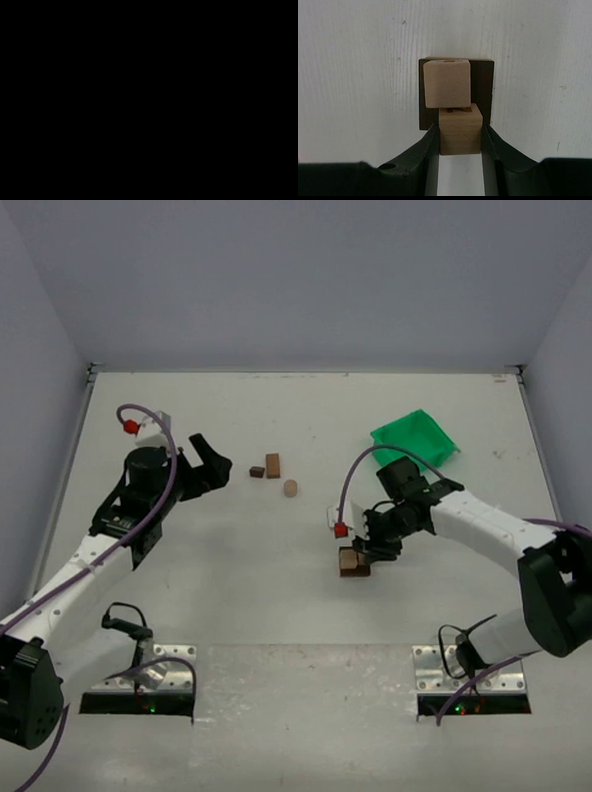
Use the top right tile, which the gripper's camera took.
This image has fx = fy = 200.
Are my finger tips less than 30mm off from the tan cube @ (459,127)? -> Yep.
